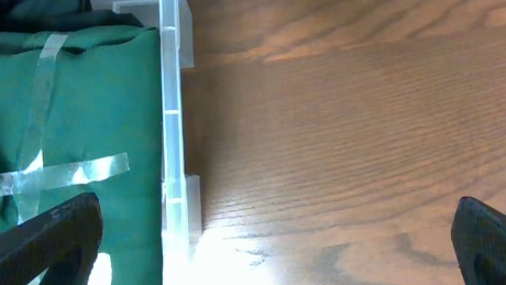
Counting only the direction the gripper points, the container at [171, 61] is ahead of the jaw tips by 12.9 cm.
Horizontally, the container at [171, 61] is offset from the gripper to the left.
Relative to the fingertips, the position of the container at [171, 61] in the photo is higher.
